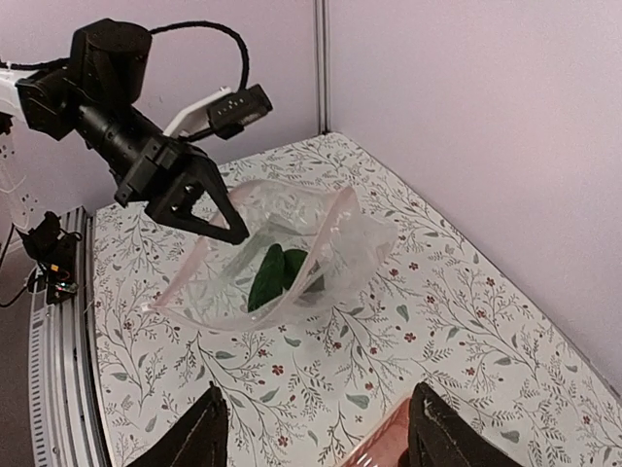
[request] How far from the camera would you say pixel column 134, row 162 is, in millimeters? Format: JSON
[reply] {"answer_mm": 225}
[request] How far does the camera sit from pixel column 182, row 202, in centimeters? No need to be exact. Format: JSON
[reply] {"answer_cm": 26}
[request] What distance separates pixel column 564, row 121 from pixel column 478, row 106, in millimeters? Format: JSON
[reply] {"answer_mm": 161}
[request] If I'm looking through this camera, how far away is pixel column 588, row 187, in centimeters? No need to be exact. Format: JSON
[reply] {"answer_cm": 35}
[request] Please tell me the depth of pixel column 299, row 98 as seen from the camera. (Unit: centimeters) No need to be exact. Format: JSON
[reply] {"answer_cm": 89}
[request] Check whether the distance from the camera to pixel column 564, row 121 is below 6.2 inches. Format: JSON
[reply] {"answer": false}
